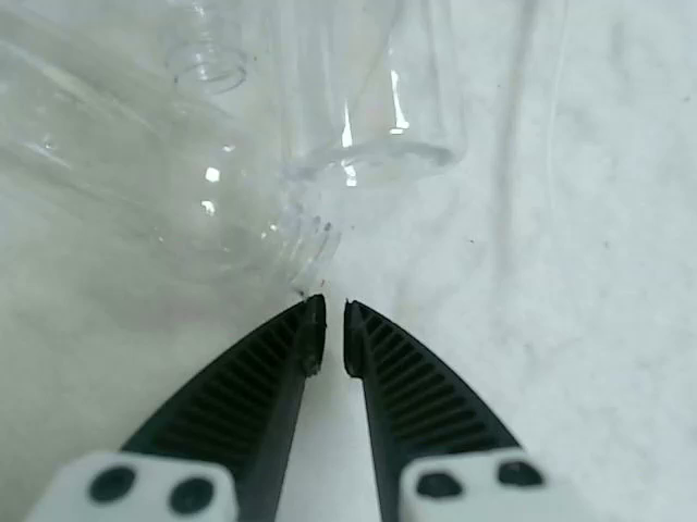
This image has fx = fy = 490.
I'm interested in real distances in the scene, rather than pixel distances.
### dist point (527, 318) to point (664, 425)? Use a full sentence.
The Euclidean distance from point (527, 318) to point (664, 425) measures 1.9 in.

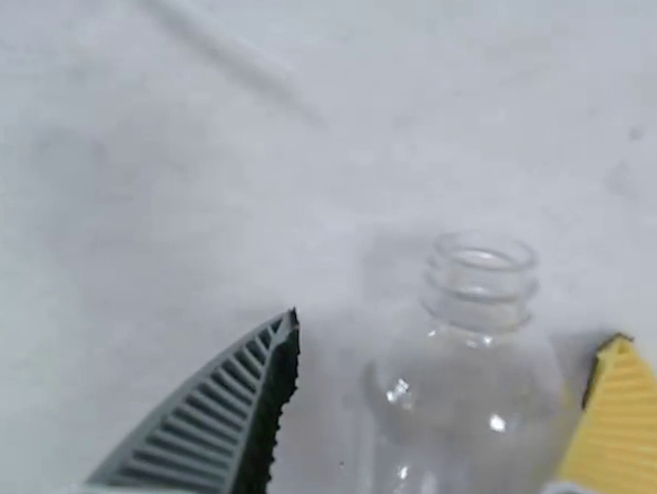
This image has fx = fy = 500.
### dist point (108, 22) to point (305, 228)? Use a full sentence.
The Euclidean distance from point (108, 22) to point (305, 228) measures 2.6 in.

